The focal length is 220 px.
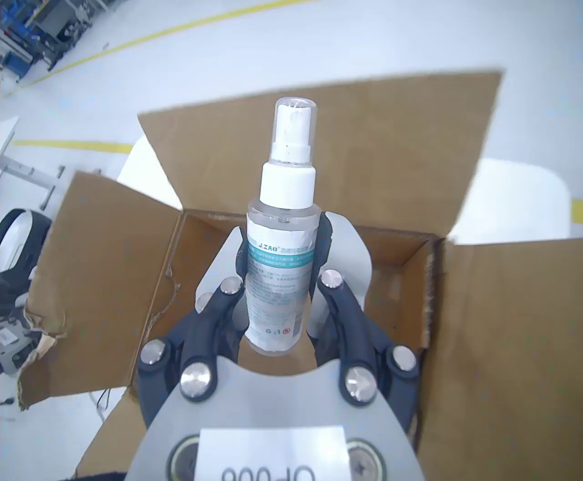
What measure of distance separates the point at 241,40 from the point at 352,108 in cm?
215.4

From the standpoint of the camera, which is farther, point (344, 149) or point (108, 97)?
point (108, 97)

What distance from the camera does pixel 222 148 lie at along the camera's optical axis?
0.692 feet

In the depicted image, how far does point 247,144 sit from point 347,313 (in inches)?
6.81

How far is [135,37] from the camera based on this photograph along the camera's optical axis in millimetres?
2440

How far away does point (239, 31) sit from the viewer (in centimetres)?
173.6

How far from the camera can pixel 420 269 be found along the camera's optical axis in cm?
19.7

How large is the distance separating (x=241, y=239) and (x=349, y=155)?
0.373 feet

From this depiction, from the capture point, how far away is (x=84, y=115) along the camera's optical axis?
2.227m

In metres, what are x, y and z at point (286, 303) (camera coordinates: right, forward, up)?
(0.003, 0.118, -0.038)

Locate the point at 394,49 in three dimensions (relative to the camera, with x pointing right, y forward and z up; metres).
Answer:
(0.664, 1.169, 1.061)

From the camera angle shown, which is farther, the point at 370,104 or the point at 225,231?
the point at 225,231

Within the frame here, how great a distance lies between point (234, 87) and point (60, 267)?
1.734m

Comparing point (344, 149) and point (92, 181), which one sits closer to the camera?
point (344, 149)

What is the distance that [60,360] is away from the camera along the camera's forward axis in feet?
0.634

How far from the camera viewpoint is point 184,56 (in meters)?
1.901

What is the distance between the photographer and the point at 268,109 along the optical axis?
0.171m

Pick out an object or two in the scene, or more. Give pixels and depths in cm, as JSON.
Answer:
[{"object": "spray bottle", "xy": [280, 215], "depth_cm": 10.1}]
